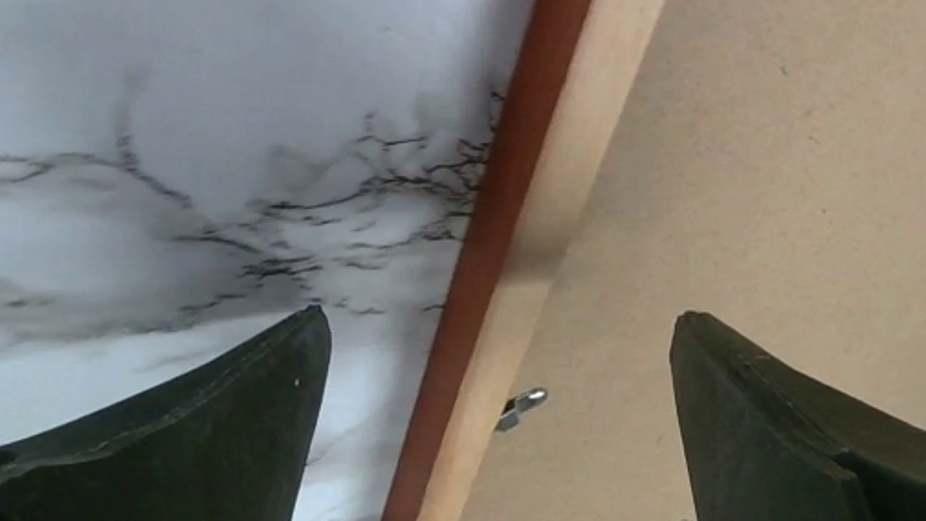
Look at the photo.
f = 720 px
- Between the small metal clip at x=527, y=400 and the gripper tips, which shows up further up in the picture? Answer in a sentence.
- In the picture, the gripper tips appear further up.
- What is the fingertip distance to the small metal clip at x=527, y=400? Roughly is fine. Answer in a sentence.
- The small metal clip at x=527, y=400 sits 6 centimetres from the gripper's fingertips.
